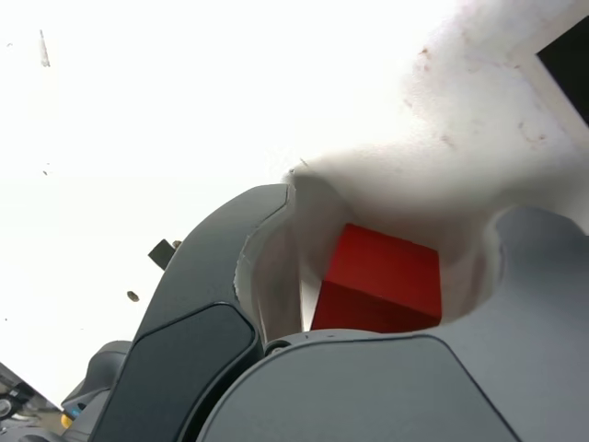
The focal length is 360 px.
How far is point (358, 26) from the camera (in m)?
0.117
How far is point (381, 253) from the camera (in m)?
0.138
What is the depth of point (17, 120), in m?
0.185
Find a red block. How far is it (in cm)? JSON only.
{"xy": [381, 283], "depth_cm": 12.3}
